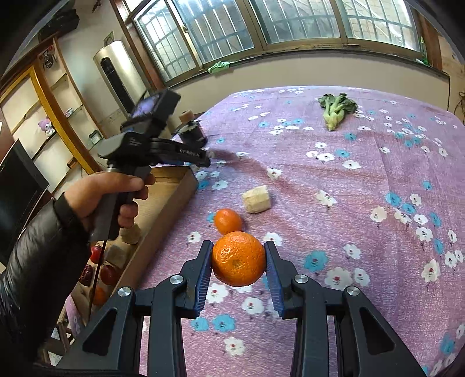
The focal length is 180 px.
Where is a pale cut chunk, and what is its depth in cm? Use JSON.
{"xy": [256, 199], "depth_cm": 20.7}
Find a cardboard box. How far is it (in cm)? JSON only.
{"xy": [173, 200], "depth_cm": 24.9}
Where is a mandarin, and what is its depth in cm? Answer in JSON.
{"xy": [238, 259], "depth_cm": 10.1}
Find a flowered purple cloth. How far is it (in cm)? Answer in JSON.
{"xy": [363, 209], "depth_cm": 16.7}
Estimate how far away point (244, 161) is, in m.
0.284
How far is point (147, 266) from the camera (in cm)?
21.6
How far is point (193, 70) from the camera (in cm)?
138.4
